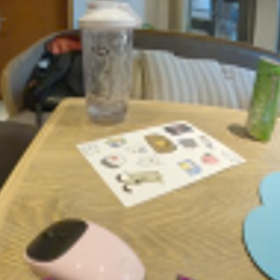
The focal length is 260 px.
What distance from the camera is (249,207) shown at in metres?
0.284

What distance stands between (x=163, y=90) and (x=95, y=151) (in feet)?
2.762

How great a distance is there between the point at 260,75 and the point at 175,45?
112.6cm

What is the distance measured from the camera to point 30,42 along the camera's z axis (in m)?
2.687

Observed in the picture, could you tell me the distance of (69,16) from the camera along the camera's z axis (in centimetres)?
258.0

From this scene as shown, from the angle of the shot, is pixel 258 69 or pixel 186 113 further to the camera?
pixel 186 113

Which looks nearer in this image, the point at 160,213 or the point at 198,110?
the point at 160,213

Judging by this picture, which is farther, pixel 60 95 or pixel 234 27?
pixel 234 27

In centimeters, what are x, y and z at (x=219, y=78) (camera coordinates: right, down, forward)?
(40.9, -32.6, 125.8)

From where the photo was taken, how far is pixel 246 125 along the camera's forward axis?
0.473m

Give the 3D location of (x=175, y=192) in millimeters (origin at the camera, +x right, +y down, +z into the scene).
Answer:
(43, 61, 300)

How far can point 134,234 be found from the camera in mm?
239

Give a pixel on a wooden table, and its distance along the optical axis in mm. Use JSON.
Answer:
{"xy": [148, 222], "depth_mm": 255}

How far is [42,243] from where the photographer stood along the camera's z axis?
0.195 metres

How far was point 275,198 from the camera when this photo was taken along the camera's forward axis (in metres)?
0.299

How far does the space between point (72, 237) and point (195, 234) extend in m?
0.125

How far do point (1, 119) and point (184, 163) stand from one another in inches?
97.93

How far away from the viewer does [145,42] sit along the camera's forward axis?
4.756 ft
